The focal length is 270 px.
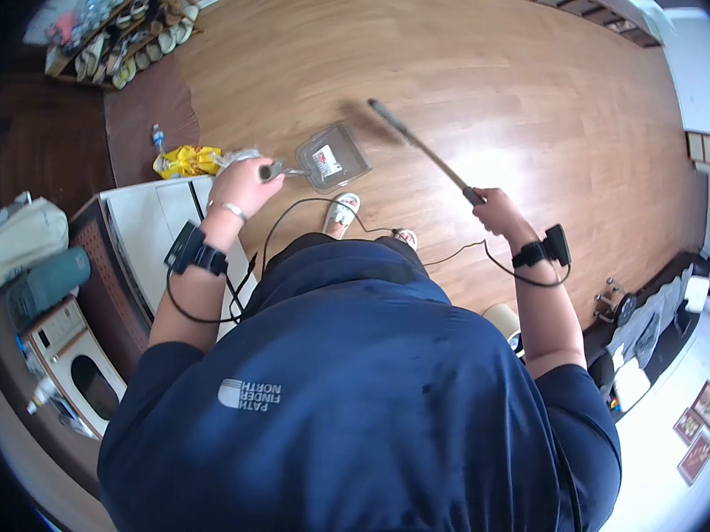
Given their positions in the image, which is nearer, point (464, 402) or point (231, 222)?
point (464, 402)

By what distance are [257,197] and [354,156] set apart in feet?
3.046

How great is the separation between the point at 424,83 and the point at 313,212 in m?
0.889

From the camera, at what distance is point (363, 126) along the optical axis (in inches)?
46.69

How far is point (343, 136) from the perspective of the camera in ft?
3.889

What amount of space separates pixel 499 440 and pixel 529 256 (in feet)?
1.044

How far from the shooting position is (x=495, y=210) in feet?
1.395

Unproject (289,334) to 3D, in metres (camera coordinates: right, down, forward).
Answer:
(-0.050, 0.052, 0.197)

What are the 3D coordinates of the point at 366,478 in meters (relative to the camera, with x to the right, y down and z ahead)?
(0.005, 0.133, 0.131)

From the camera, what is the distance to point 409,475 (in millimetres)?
135

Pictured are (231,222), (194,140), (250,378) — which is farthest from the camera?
(194,140)

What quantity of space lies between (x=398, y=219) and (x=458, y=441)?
4.166 ft

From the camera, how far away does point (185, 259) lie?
1.009 feet

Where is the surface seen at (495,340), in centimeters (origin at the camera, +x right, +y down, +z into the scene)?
(13.1, 7.1, 22.4)

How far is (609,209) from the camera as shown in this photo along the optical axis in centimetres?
144.7

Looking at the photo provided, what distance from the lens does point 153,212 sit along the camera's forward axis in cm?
66.2

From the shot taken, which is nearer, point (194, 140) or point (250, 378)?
point (250, 378)

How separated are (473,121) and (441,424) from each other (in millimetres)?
1471

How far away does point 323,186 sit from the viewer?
1220 mm

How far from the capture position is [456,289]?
158.4cm

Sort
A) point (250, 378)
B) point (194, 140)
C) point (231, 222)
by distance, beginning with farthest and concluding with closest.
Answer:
point (194, 140)
point (231, 222)
point (250, 378)

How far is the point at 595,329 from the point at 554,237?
2.436 m
